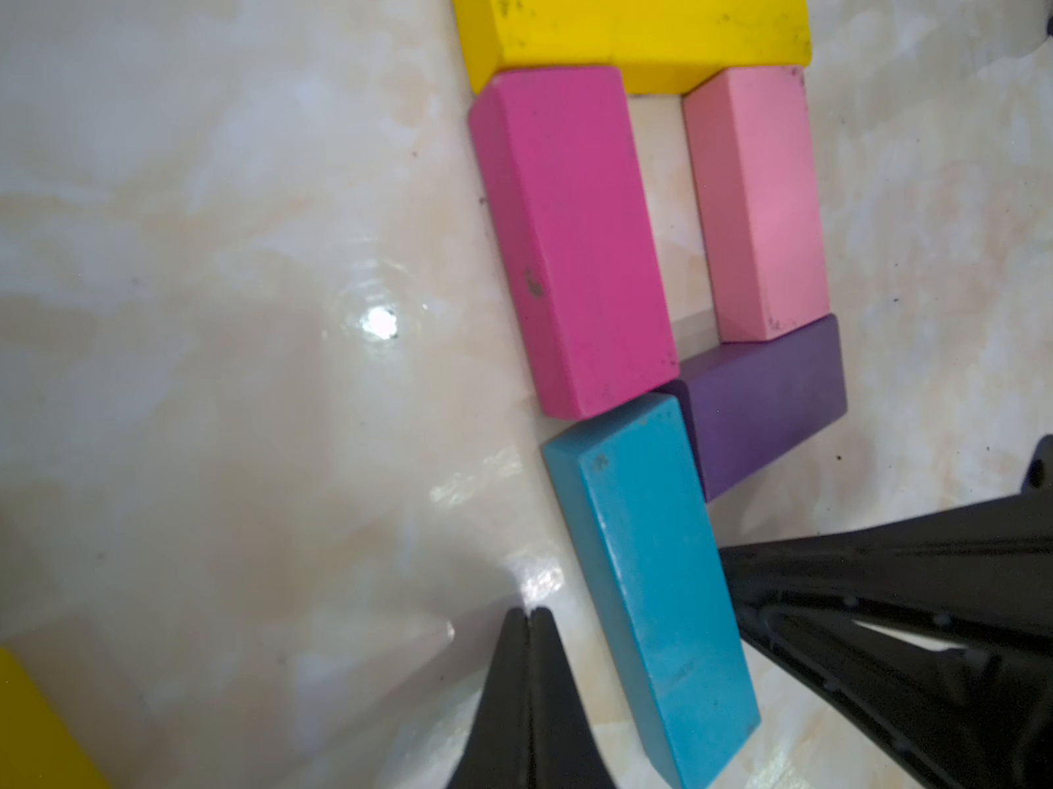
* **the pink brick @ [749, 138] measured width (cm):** 3.1
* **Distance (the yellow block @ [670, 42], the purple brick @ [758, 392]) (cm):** 7.4
